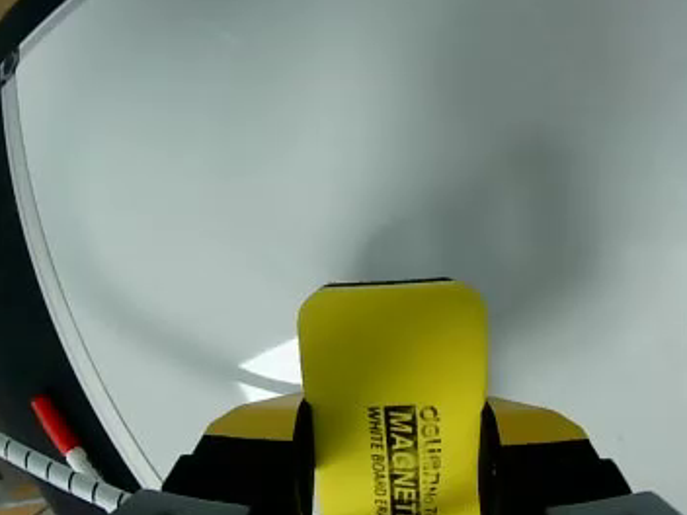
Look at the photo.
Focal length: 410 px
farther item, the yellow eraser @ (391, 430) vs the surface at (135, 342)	The surface at (135, 342)
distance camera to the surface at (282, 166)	168 mm
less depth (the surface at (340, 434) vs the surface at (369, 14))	The surface at (340, 434)
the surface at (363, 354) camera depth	95 mm
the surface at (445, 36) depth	157 mm
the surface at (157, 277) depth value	178 mm
